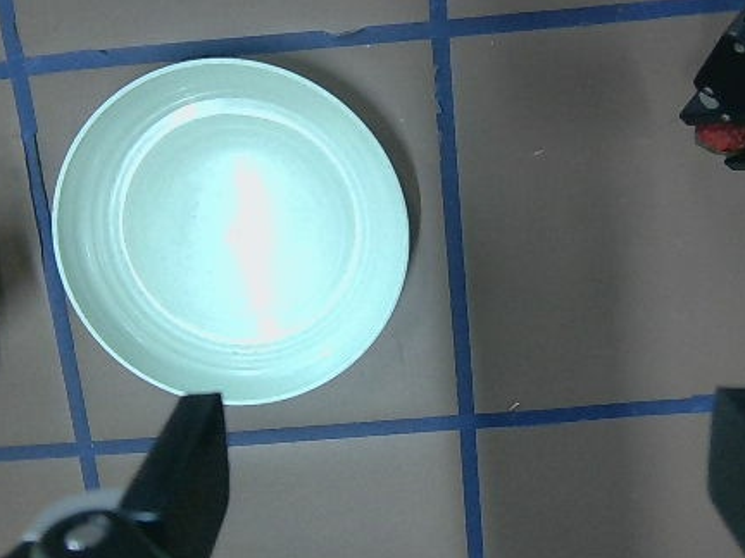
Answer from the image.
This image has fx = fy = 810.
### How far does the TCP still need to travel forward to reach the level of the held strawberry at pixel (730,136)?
approximately 8.5 in

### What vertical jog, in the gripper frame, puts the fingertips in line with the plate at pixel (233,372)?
down by 4.7 in

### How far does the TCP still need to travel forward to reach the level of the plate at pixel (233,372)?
approximately 11.6 in

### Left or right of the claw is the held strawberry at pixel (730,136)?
right

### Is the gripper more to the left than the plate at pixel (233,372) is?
no

